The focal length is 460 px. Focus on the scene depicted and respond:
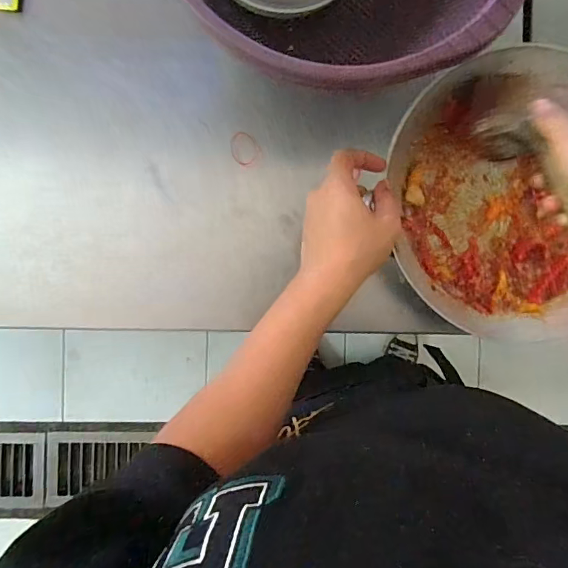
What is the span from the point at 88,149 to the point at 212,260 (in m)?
0.171

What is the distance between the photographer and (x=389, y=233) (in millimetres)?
366

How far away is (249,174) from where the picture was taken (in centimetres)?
48.9

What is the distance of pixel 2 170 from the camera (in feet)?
1.588

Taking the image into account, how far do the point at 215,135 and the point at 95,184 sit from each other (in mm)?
133

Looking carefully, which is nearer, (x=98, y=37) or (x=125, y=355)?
(x=98, y=37)

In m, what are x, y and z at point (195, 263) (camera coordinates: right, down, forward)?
(-0.092, -0.022, 0.487)

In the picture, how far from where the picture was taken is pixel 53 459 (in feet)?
4.165

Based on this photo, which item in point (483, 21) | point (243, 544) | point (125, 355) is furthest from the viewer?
point (125, 355)

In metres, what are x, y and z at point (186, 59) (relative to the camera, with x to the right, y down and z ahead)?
(-0.101, -0.235, 0.483)

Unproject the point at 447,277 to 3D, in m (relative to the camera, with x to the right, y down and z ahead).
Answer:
(0.172, -0.008, 0.479)

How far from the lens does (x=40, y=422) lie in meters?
1.286

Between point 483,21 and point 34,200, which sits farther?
point 34,200

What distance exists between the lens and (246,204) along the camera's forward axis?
490mm

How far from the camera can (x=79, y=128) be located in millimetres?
483

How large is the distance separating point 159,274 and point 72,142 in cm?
16.4

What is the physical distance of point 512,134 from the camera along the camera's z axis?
0.406 metres

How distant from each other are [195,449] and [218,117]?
336 mm

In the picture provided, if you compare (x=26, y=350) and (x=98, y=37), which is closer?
(x=98, y=37)

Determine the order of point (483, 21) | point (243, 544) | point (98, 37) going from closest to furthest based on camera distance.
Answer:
point (243, 544) < point (483, 21) < point (98, 37)

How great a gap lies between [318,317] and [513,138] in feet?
0.802

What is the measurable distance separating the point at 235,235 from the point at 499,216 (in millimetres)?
283

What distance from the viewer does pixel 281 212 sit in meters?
0.492
